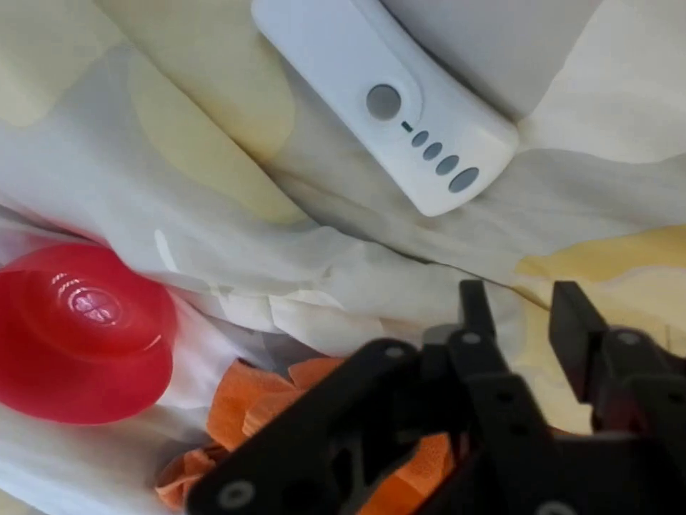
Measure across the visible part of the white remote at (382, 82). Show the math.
Physical size ≈ 4.6 cm
Endpoints: (341, 119), (421, 48)
Apparent size = √((421 - 341)² + (119 - 48)²) = 107 px
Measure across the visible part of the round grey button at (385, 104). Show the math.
Physical size ≈ 1.5 cm
Endpoints: (371, 89), (395, 114)
Apparent size = √((395 - 371)² + (114 - 89)²) = 35 px
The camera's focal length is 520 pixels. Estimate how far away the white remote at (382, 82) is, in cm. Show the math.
Distance = focal length × physical size / apparent size = 520 × 4.6 / 107 = 22.4 cm
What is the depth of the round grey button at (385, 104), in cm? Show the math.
Distance = focal length × physical size / apparent size = 520 × 1.5 / 35 = 22.3 cm
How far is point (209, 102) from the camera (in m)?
0.247
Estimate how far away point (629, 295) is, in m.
0.278
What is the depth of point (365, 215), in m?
0.280
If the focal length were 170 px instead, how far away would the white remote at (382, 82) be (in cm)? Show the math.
Distance = focal length × physical size / apparent size = 170 × 4.6 / 107 = 7.3 cm
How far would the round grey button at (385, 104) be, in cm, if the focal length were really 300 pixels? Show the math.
Distance = focal length × physical size / apparent size = 300 × 1.5 / 35 = 12.9 cm
